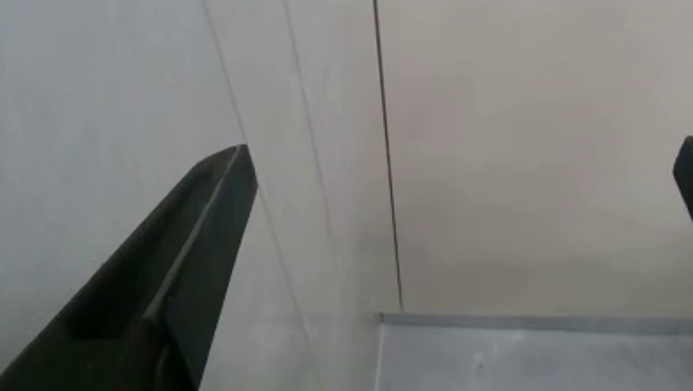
**So how far away from us is the point at (20, 226) in this picture (inches)?**
about 6.0 inches

**does the camera sit more than 8 inches from the point at (472, 9)
Write 1 for yes and 0 for no.**
1

**The point at (505, 187) closer than the point at (14, 155)? Write 1 for yes and 0 for no.**
0

**Is the point at (178, 55) further back in the scene than the point at (226, 113)? Write 1 for yes and 0 for no.**
0

**What's the distance from my viewpoint to the point at (401, 238) (inches)?**
about 22.8 inches

**how far is it the point at (20, 226) to the point at (226, 113)
I need it in inches.**
about 4.6 inches

